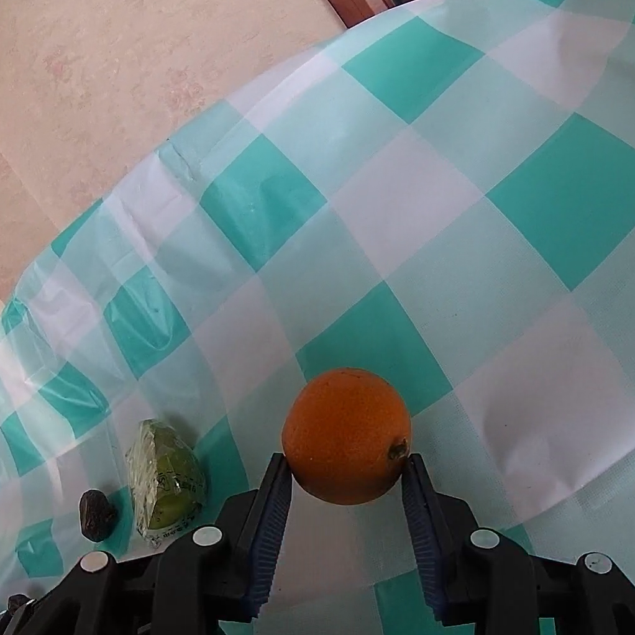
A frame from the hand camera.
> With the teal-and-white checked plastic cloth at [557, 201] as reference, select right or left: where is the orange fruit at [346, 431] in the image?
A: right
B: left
B
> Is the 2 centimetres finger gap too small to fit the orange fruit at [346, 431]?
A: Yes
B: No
A
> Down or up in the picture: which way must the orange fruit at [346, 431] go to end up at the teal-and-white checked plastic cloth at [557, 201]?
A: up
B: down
A
